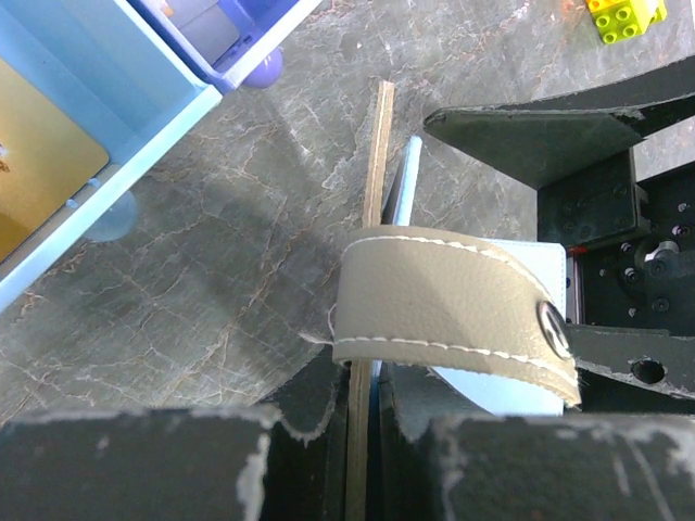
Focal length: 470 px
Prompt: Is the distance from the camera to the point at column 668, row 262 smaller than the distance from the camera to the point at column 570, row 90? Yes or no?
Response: yes

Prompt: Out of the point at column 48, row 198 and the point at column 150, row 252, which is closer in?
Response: the point at column 48, row 198

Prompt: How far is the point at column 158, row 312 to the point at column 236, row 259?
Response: 39 millimeters

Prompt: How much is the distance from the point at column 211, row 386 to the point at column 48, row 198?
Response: 97 millimeters

